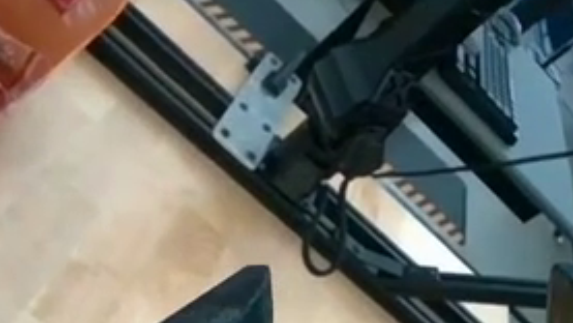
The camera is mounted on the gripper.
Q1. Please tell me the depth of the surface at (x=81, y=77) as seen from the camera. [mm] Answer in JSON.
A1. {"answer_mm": 555}

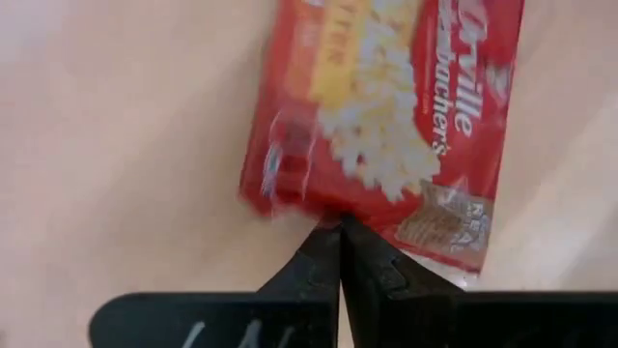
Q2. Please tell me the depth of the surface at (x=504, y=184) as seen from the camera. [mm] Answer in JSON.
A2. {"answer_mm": 144}

